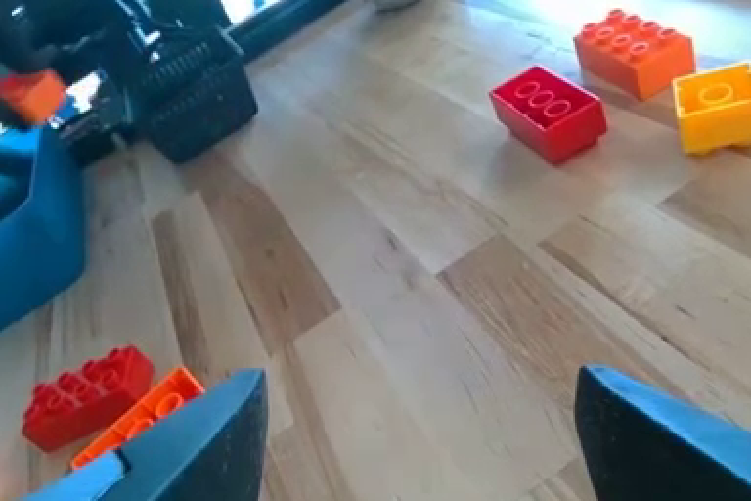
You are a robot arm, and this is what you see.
[request] Suppose the red block located at 79,402 is moved to where the yellow block located at 718,98 now sits. Which way does it go in the image, left or right?
[reply] Right.
[request] Would tapping the yellow block located at 718,98 from the right move it closer to the middle of the image?
[reply] Yes.
[request] On which side of the red block located at 79,402, left or right as the camera sees it, should a brace go so it doesn't tip when the gripper pushes it sideways?
[reply] Left.
[request] If fog creeps into the image from the bottom edge, which of the red block located at 79,402 or the yellow block located at 718,98 is swallowed first?
[reply] The red block.
[request] If y grows downward from the top of the photo, does the red block located at 79,402 have a bigger y than the yellow block located at 718,98?
[reply] Yes.
